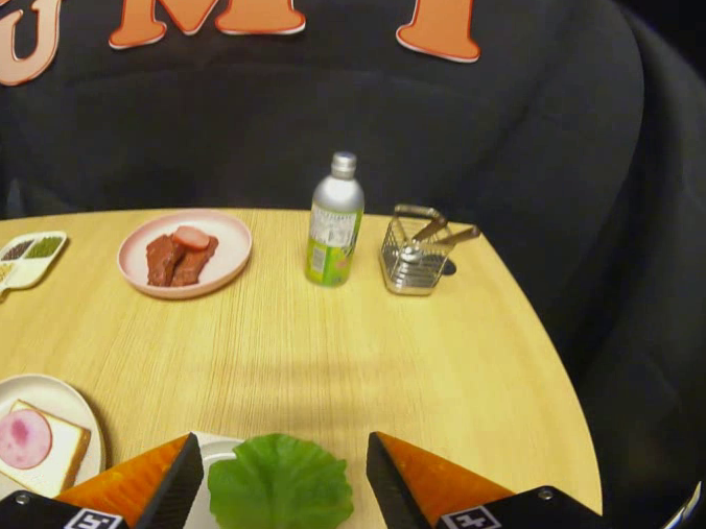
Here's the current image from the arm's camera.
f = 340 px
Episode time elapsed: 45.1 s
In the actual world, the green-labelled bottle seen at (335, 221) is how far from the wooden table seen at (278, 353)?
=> 18.4 centimetres
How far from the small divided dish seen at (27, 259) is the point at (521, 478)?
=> 79.0 centimetres
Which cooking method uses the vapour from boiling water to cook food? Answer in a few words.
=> Steaming
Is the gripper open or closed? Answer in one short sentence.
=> The gripper is open.
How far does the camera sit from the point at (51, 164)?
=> 55.4 centimetres
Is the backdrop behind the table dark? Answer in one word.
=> Yes
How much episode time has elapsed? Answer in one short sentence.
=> The elapsed episode time is 45.1 s.
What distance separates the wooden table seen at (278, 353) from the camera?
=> 35.2 centimetres
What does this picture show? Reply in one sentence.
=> A robot gripper with orange pads reaches over a light wooden table set with plates of food, a bottle and a wire basket of utensils, in front of a dark cloth backdrop.
